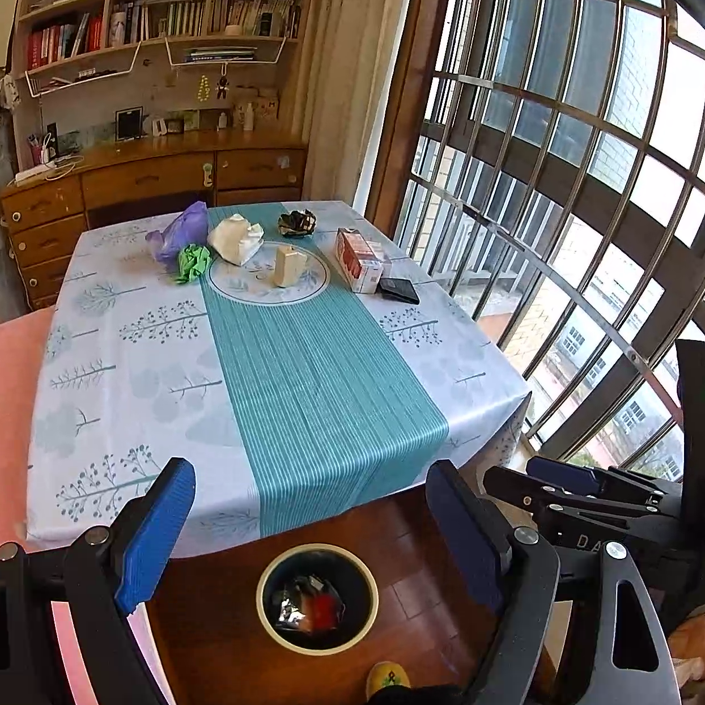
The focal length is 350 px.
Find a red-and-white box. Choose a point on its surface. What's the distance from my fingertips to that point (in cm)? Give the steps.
Where the fingertips would meet: pixel (309, 466), depth ≈ 13.1 cm
Red-and-white box: pixel (357, 260), depth ≈ 52.2 cm
Ahead = object depth − fingertip depth = 52.2 − 13.1 = 39.1 cm
Right of the fingertips ≈ 7.4 cm
Down from the fingertips ≈ -21.5 cm
Distance = √(ahead² + right² + down²) = √(39.1² + 7.4² + (-21.5)²) = 45.2 cm
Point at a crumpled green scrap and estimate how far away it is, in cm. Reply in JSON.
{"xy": [194, 263], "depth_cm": 50.3}
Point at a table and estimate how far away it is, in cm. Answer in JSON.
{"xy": [137, 383], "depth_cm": 37.5}
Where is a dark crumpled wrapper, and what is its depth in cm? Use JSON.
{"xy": [297, 223], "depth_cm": 61.9}
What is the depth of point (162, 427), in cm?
34.3
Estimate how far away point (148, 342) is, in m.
0.42
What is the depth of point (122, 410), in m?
0.35
